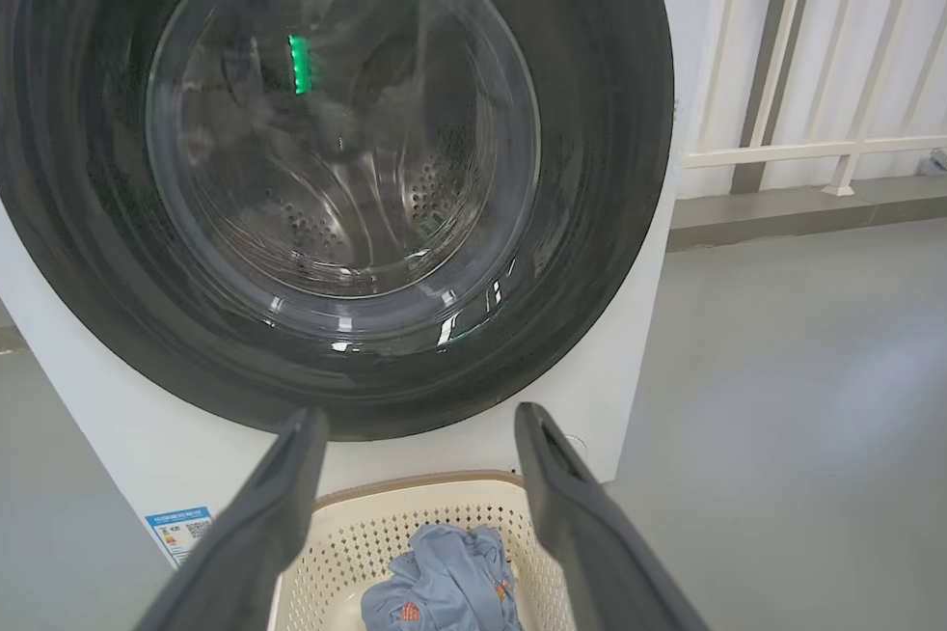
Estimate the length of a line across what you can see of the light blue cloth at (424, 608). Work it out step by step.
Actual span ≈ 14.2 cm
Opposite edges: (362, 617), (513, 596)
Span in the image = √((513 - 362)² + (617 - 596)²) = 152 px
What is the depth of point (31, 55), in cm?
27.0
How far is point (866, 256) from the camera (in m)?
1.224
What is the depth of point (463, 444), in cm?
54.2
